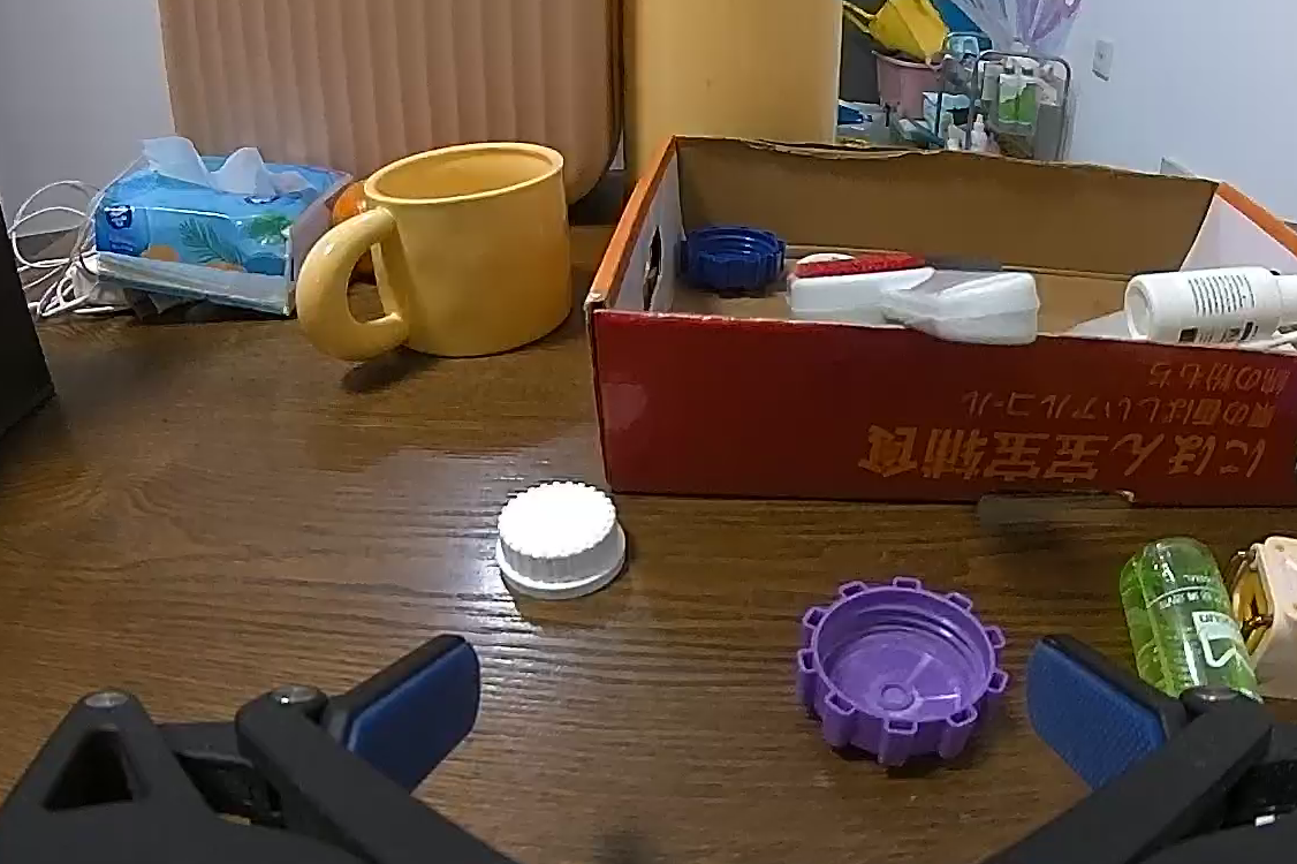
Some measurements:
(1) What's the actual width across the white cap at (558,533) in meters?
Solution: 0.04 meters
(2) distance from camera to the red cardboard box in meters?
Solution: 0.27 meters
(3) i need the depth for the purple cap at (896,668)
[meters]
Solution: 0.22 meters
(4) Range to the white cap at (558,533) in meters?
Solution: 0.26 meters
